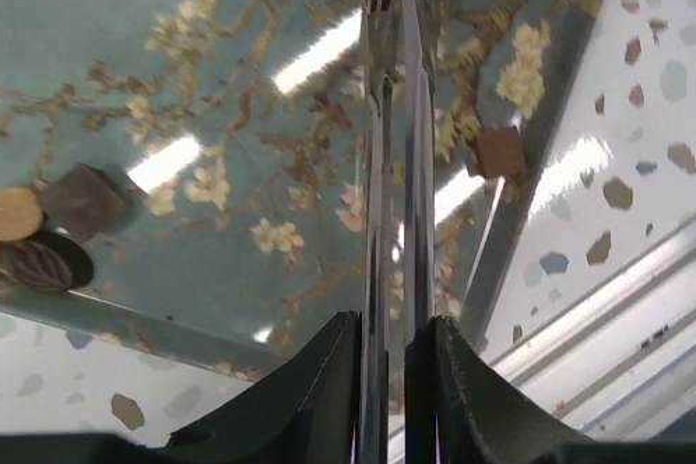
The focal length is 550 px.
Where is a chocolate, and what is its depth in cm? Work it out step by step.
Position in the image: (83, 203)
Edges: (57, 224), (107, 180)
Apparent span = √((107 - 57)² + (224 - 180)²) = 67 px
Real span ≈ 2.9 cm
Distance = focal length × real span / apparent span = 550 × 2.9 / 67 = 23.8 cm
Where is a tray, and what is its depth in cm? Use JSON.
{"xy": [162, 42], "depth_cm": 24.6}
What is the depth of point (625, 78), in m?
0.282
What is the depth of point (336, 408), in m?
0.103
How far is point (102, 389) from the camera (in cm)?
26.6
